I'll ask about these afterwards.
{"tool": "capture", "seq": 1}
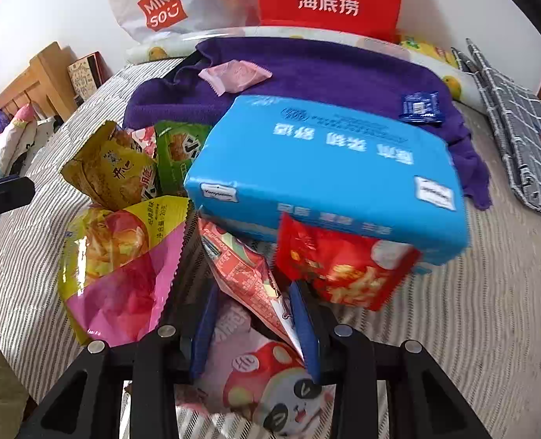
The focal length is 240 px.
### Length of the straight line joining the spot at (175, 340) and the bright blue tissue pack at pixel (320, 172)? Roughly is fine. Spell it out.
nine centimetres

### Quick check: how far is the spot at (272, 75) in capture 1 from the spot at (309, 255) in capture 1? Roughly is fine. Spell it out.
twenty-three centimetres

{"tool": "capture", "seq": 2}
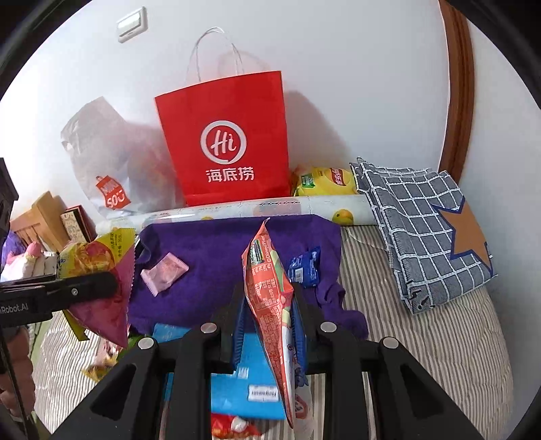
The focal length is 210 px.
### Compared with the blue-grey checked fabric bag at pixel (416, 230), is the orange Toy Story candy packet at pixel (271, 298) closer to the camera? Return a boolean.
true

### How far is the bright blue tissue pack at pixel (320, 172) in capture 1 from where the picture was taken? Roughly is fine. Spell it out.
eleven centimetres

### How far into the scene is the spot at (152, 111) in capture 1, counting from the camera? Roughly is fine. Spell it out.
nineteen centimetres

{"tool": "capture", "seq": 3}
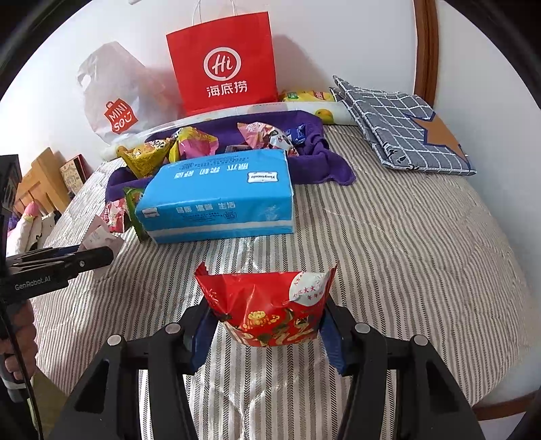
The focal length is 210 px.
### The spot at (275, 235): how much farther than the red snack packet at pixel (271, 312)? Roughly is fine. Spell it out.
thirteen centimetres

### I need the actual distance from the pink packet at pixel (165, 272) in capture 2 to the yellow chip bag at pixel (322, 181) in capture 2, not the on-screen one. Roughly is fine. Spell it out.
thirty-four centimetres

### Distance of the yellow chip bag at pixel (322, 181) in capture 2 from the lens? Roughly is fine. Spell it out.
forty-one centimetres

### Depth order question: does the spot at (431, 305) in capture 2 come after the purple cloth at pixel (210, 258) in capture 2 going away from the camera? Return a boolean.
false

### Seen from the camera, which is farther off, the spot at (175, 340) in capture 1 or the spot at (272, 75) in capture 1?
the spot at (272, 75) in capture 1

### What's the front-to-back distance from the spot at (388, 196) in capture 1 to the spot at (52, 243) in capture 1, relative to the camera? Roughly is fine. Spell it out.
six centimetres

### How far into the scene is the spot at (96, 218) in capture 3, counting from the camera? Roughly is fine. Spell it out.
seventeen centimetres

